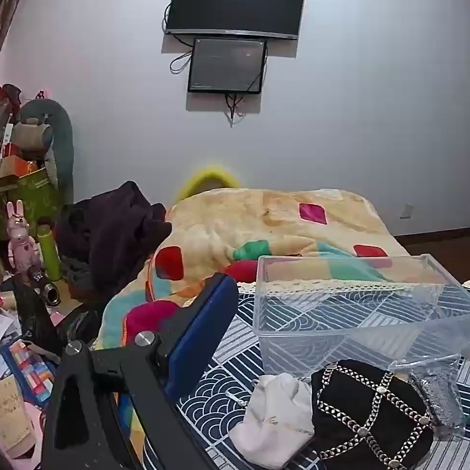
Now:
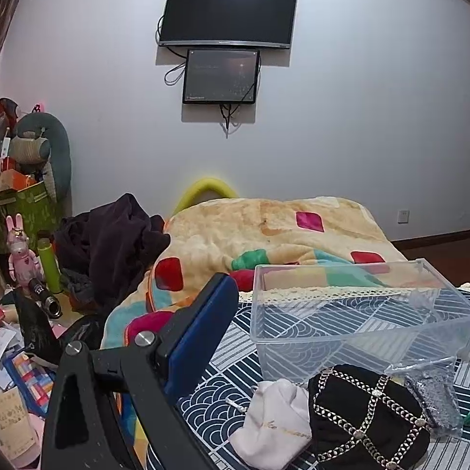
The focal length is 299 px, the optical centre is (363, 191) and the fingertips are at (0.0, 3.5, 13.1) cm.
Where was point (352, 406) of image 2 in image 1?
[357, 402]
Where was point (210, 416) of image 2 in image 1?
[209, 410]
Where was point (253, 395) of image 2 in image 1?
[254, 389]
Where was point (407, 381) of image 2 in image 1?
[411, 378]
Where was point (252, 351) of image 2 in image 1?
[253, 344]
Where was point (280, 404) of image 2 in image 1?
[281, 399]
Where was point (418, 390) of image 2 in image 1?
[423, 387]
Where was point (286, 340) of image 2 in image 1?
[288, 333]
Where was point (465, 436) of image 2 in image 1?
[467, 435]
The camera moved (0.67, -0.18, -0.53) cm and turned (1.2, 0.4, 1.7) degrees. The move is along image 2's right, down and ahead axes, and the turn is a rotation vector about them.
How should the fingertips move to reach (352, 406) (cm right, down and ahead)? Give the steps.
Same point in image 1: (357, 402)
Lens distortion: too large to triangulate
Estimated depth ~ 19.0 cm
Right of the camera ~ -0.8 cm
Down from the camera ~ 16.8 cm
Offset = (right, down, depth) - fingertips = (-0.8, 16.8, 19.0) - (0.0, 3.5, 13.1) = (-0.8, 13.3, 5.9) cm
Between the fingers? no
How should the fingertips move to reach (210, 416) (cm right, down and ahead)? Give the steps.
Same point in image 1: (209, 410)
Lens distortion: too large to triangulate
Estimated depth ~ 19.7 cm
Right of the camera ~ -14.7 cm
Down from the camera ~ 21.7 cm
Offset = (right, down, depth) - fingertips = (-14.7, 21.7, 19.7) - (0.0, 3.5, 13.1) = (-14.7, 18.2, 6.6) cm
Between the fingers? no
